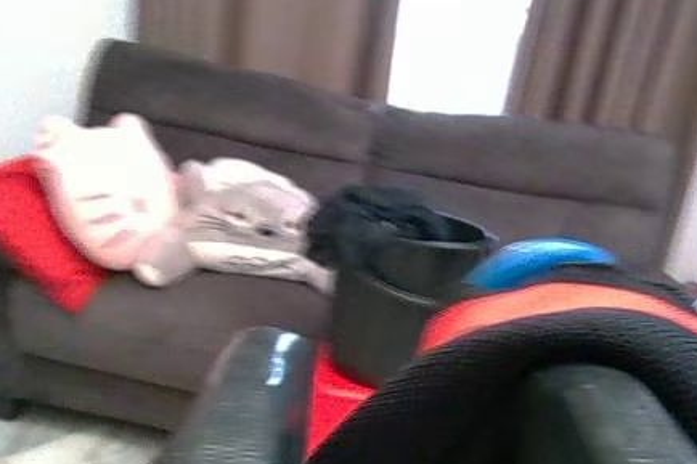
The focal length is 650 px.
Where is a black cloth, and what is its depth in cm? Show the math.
Location: (355, 219)
Edges: (309, 240), (424, 204)
Span in the image = sqrt((424 - 309)^2 + (240 - 204)^2) = 121 px
True span: about 20.1 cm
Depth = focal length * true span / span in the image = 650 * 20.1 / 121 = 108.0 cm
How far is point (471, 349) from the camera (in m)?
0.095
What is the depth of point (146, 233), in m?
1.396
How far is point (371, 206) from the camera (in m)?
1.051
